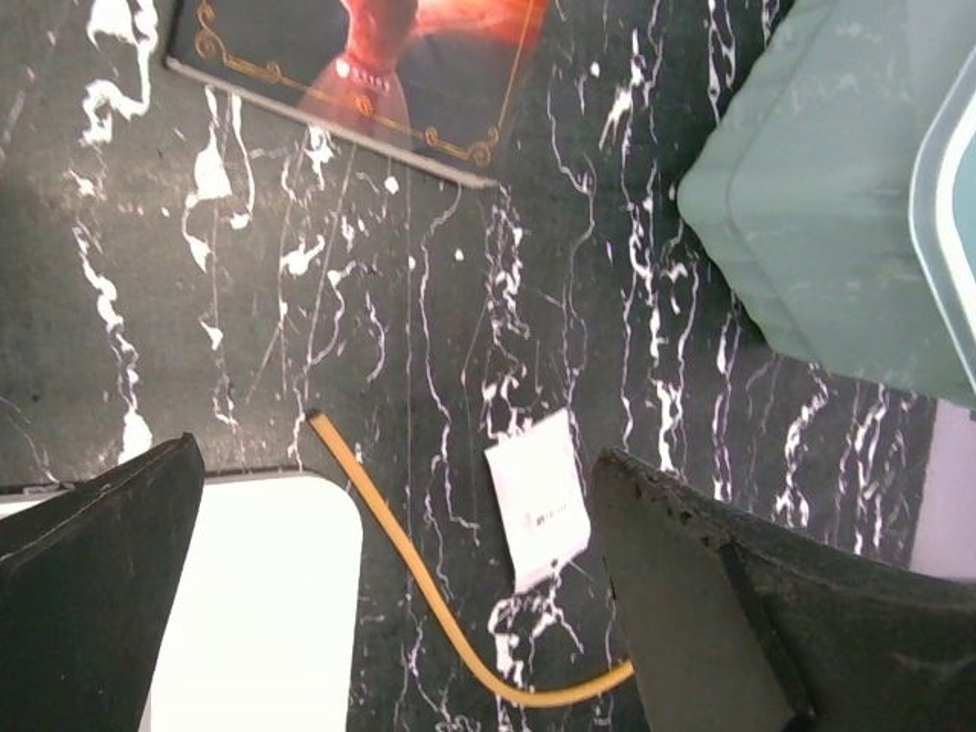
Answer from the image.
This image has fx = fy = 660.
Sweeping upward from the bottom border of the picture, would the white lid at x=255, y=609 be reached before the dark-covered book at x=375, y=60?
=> yes
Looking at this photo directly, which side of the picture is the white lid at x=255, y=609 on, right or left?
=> left
